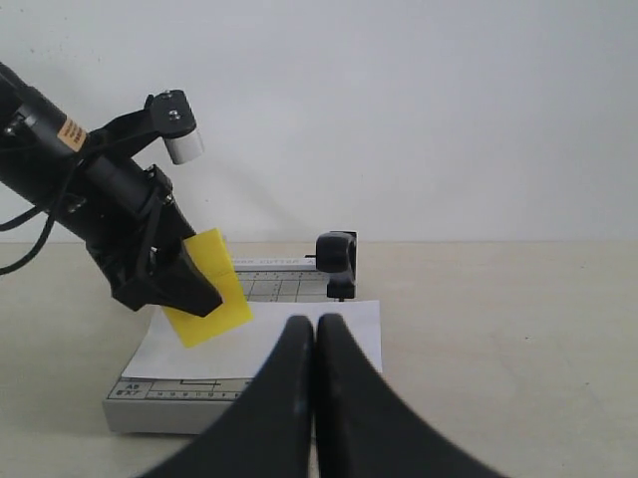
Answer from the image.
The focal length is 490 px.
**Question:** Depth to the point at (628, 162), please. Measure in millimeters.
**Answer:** I'd estimate 618 millimeters.

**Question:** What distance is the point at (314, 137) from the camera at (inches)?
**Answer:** It's 25.4 inches away.

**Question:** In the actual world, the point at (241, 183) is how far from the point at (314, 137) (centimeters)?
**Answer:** Approximately 12.3 centimeters.

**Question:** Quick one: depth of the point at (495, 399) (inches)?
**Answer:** It's 16.1 inches away.

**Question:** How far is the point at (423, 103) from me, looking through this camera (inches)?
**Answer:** Approximately 24.1 inches.

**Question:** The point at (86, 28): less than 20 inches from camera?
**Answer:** No

